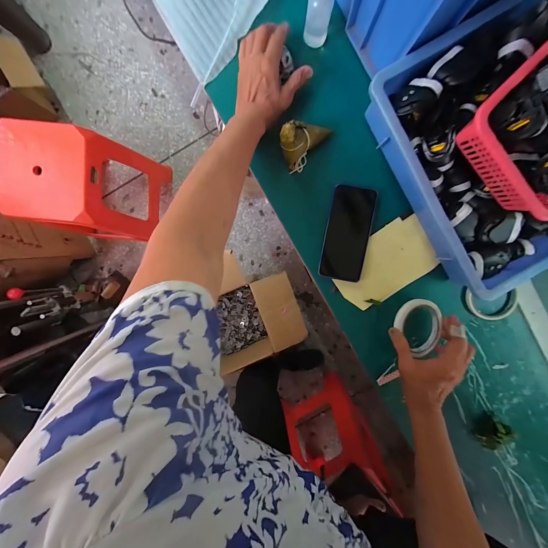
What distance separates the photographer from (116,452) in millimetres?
116

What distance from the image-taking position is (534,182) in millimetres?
301

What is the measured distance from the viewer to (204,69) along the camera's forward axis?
1.343 ft

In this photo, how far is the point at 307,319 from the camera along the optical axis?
126.2 cm

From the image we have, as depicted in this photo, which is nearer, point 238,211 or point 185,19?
point 185,19

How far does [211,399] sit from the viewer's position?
0.629 ft

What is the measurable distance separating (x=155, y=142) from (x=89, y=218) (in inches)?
23.77

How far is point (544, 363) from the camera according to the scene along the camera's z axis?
1.556 feet

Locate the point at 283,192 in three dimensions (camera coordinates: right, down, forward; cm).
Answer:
(1.8, -14.7, 43.8)

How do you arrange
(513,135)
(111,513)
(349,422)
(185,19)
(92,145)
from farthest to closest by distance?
1. (349,422)
2. (92,145)
3. (185,19)
4. (513,135)
5. (111,513)

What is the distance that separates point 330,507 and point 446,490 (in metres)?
0.173

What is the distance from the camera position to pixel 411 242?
1.422ft

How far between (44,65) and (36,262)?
0.931m

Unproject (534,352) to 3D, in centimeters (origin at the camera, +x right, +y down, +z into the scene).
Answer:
(50.4, 15.2, 47.2)

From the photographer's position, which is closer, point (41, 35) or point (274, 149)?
point (274, 149)

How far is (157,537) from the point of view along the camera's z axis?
11.2cm

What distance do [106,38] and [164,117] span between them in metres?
0.430

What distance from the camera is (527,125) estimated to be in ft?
0.883

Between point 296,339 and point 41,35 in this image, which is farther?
point 41,35

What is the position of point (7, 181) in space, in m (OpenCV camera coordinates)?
(-0.779, -0.271, 0.714)

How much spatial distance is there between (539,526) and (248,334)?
2.811 feet

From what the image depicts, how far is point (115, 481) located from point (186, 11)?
59.5 cm

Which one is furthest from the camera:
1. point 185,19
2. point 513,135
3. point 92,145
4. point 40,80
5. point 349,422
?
point 40,80
